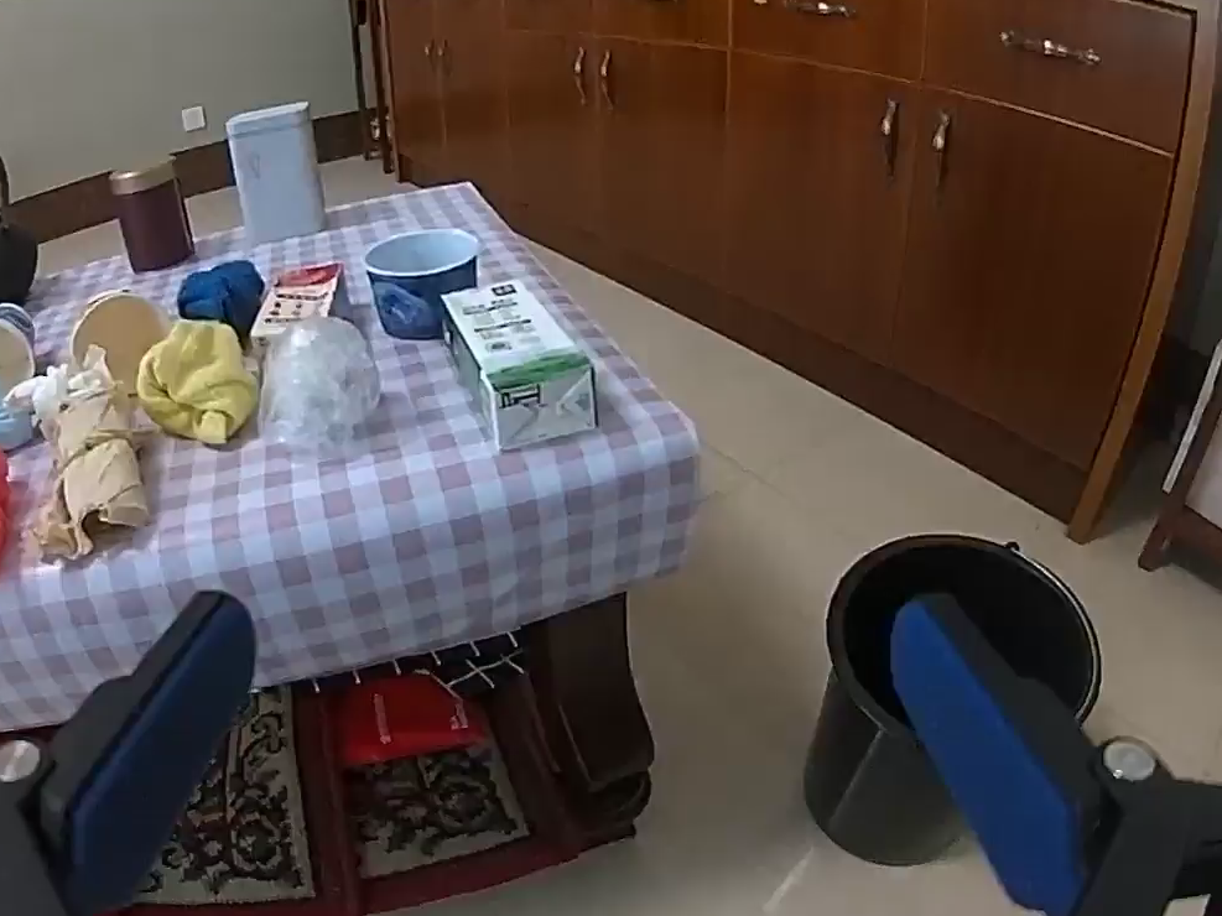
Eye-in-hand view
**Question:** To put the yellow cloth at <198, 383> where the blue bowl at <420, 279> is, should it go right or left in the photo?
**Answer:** right

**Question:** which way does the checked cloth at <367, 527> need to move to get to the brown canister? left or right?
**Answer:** left

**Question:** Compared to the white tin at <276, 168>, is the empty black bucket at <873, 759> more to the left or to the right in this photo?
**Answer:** right

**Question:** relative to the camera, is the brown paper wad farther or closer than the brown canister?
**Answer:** closer

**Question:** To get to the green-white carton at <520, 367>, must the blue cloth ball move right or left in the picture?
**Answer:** right

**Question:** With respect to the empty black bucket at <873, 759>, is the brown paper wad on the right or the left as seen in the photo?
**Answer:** left

